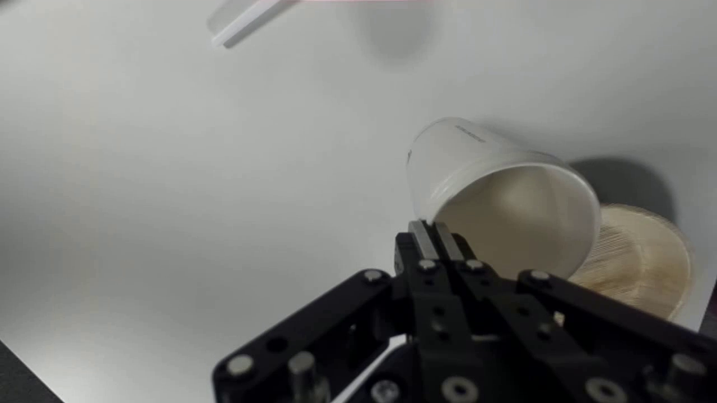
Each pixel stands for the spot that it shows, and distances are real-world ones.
The Euclidean distance from the spot at pixel [676, 88] to the spot at pixel [210, 247] measures 41.2 centimeters.
The distance between the camera and the spot at pixel [228, 369] comes out to 8.1 centimeters.
From the lens, the spot at pixel [210, 247] is about 34.5 centimeters away.
The spot at pixel [410, 107] sits 29.7 centimeters from the camera.
The spot at pixel [676, 88] lies at roughly 30.9 centimeters from the camera.
